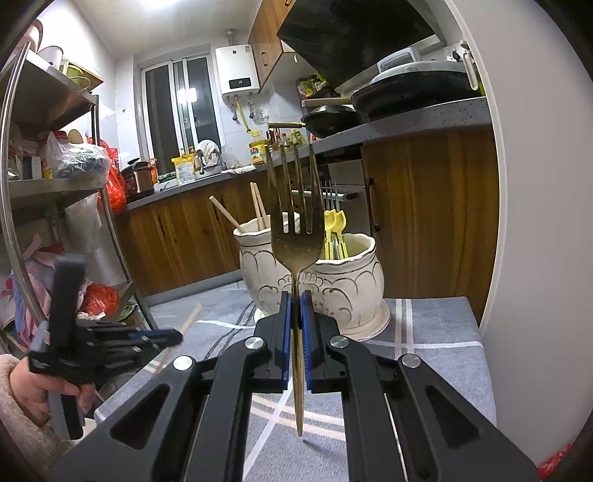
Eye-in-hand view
Prompt: Depth ordering question: the grey counter at [408, 122] in front of the short pot at [348, 278] relative to the camera? Format: JSON
Response: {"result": false}

Prompt: How far does the short pot at [348, 278] sit from the brass fork at [295, 245]? (in m) Format: JSON
Response: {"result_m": 0.121}

Prompt: Note to self: check how much farther the spot at [304, 142] is from the camera than the brass fork at [295, 245]. (in m) Format: JSON
Response: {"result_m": 1.747}

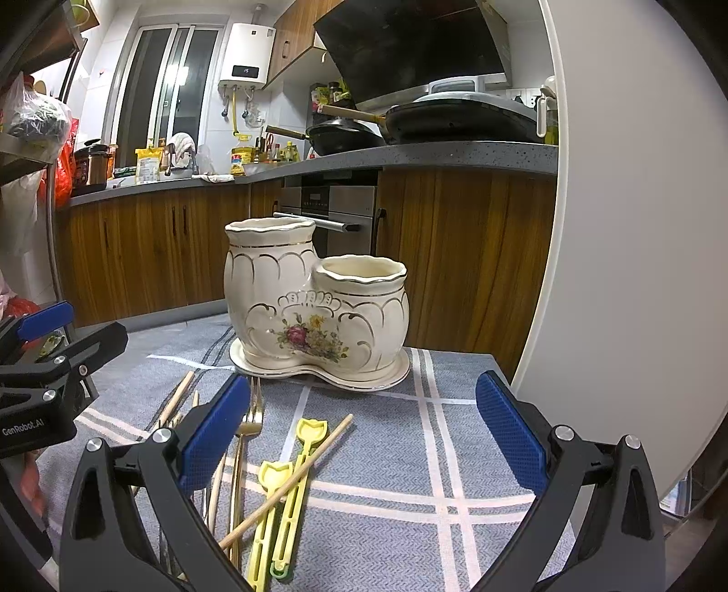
Prompt: Depth ordering question: the spot at [433, 411] in front of the spot at [237, 409] relative to the camera? Format: JSON
Response: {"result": false}

Prompt: How far does the spot at [237, 409] sit from the spot at [215, 97]? (in m) Format: JSON
Response: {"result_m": 2.260}

